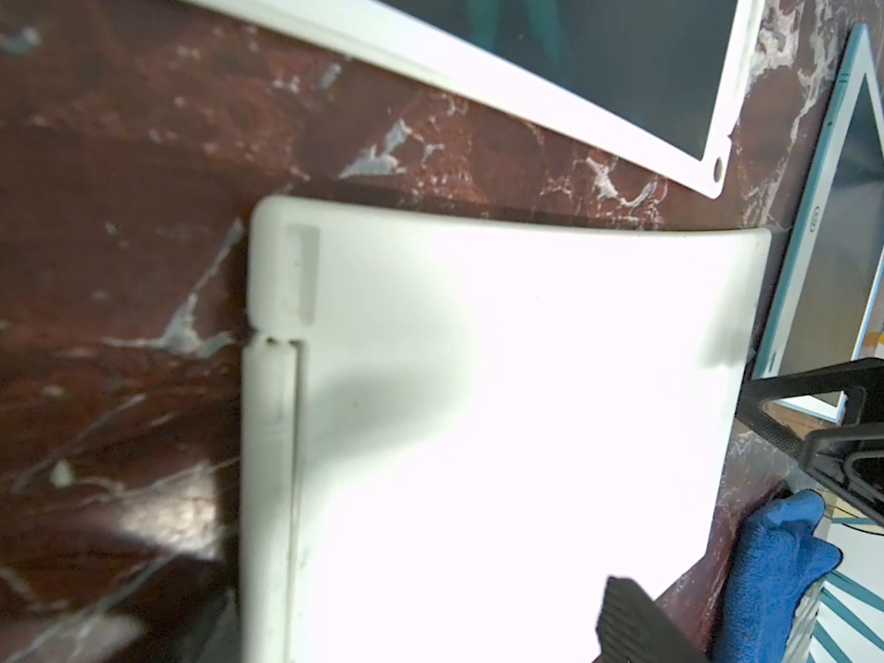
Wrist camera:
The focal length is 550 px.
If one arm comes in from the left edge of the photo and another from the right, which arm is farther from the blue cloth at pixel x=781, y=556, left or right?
Left.
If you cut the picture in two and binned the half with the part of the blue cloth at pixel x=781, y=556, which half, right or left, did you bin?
Right.
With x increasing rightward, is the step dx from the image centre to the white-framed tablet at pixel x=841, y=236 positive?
Yes.
